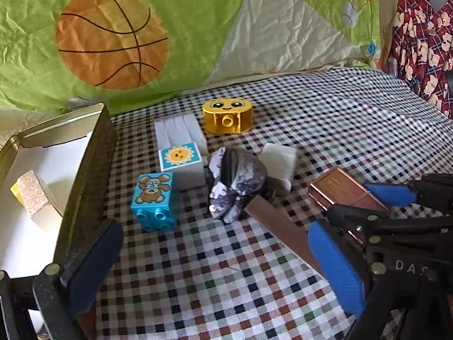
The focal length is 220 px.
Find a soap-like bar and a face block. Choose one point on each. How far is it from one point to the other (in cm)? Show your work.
Soap-like bar: pixel (280, 159), depth ≈ 20.3 cm
Face block: pixel (227, 117), depth ≈ 26.7 cm
Difference across the image ≈ 6.8 cm
Depth difference = 26.7 - 20.3 = 6.4 cm
Total distance = √(difference across the image² + depth difference²) = √(6.8² + 6.4²) = 9.3 cm
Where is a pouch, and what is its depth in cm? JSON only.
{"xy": [236, 183], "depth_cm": 16.0}
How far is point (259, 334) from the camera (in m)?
0.107
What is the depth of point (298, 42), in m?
0.360
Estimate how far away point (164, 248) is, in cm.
16.4
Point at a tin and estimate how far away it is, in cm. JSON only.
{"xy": [82, 185], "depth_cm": 16.6}
